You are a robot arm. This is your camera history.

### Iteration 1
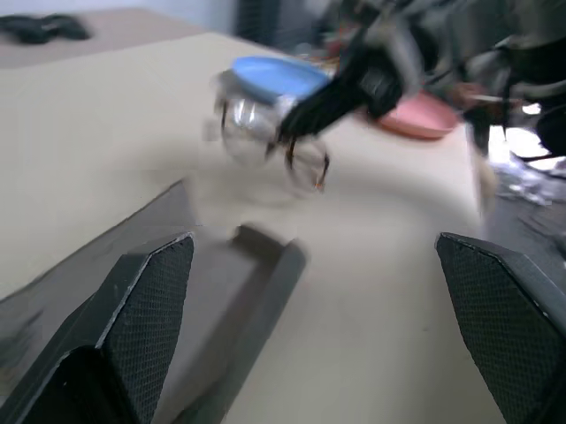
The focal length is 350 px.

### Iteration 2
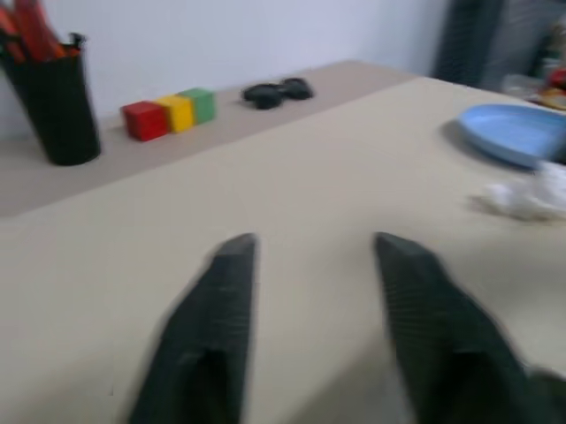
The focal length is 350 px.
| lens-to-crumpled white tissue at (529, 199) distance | 324 millimeters. |
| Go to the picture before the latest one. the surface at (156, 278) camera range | 76 millimeters. |
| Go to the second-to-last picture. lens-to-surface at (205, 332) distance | 206 millimeters. |
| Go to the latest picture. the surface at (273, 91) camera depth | 584 millimeters. |
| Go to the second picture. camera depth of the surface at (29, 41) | 328 millimeters. |
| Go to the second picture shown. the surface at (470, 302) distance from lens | 71 millimeters. |
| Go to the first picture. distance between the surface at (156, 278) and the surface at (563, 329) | 77 millimeters. |
